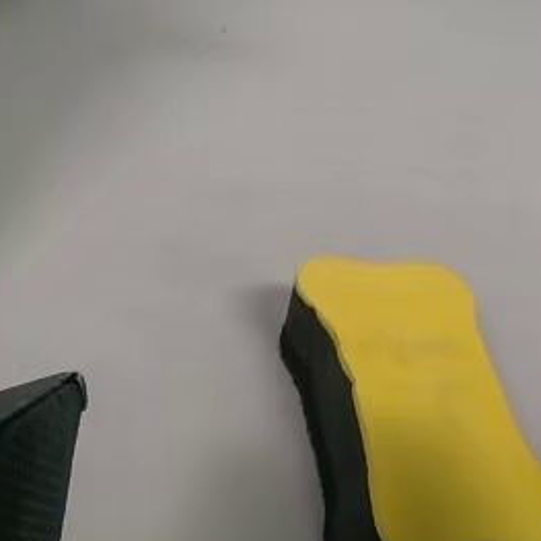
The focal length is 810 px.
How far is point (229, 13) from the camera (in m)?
0.255
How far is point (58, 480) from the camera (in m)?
0.094
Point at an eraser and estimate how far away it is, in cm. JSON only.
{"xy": [414, 430], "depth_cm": 13.7}
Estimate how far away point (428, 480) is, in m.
0.131
